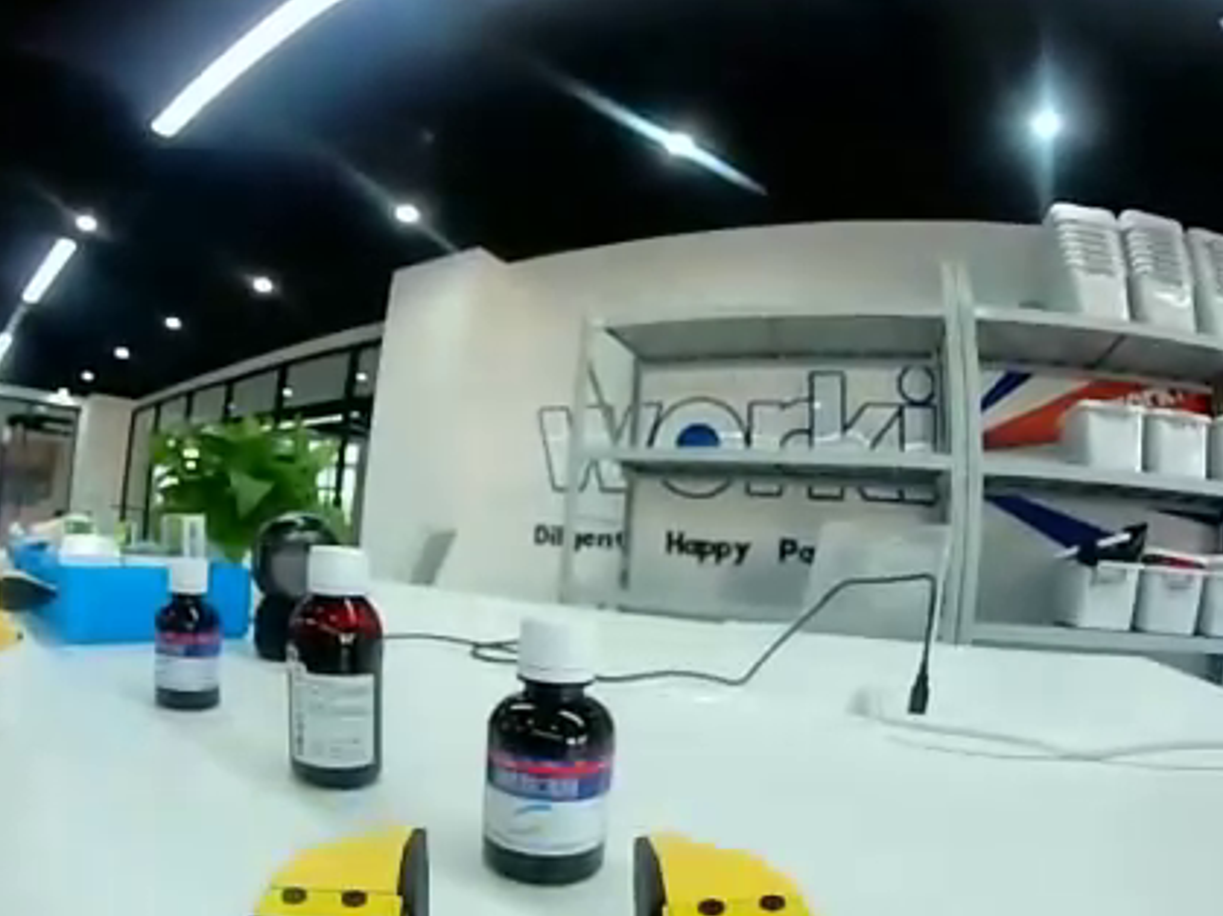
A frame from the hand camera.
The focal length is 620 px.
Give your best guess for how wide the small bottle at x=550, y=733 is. About 43 millimeters.
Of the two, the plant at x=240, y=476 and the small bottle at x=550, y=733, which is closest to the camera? The small bottle.
